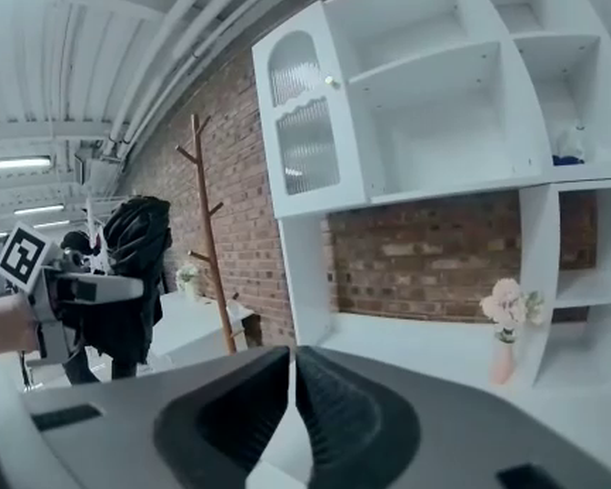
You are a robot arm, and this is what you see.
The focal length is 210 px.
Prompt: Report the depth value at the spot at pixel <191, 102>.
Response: 142.8 centimeters

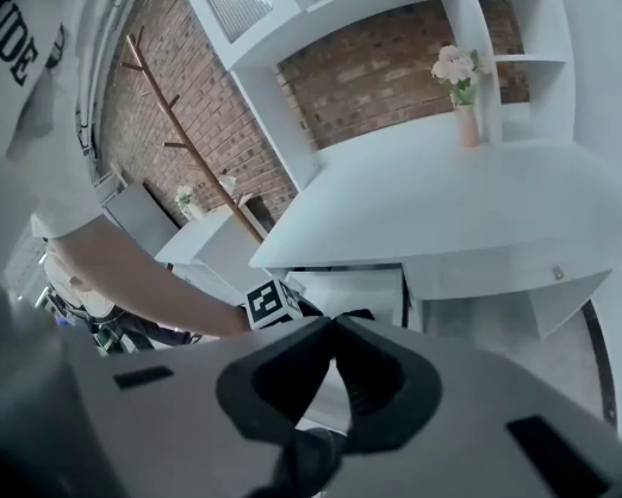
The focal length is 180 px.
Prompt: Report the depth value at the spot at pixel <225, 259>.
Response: 103.2 centimeters

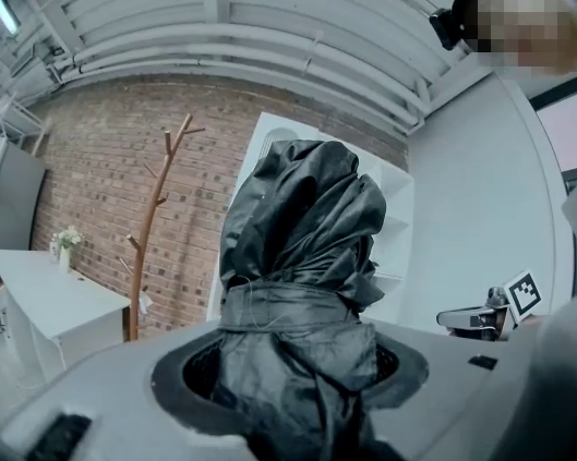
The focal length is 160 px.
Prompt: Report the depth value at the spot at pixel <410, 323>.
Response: 96.9 centimeters

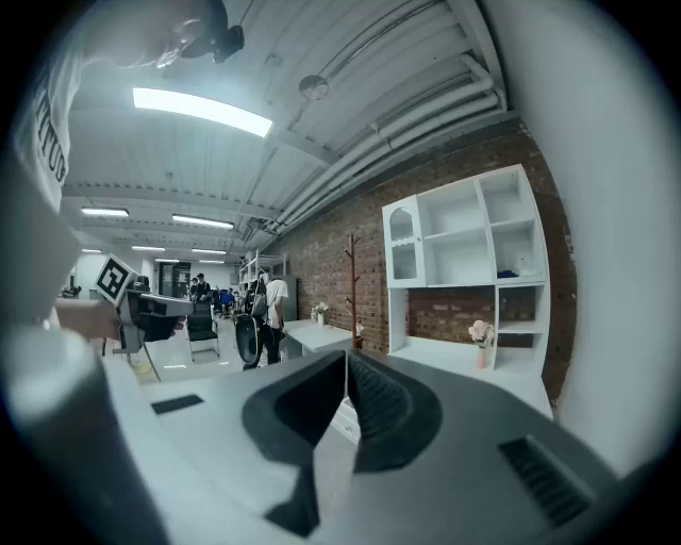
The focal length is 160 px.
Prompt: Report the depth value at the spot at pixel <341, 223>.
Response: 215.0 centimeters

